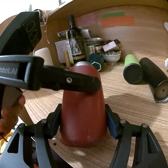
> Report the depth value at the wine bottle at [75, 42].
34.7 centimetres
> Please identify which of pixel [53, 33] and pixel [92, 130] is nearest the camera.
Pixel [92, 130]
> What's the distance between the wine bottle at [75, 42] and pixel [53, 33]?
23.4 centimetres
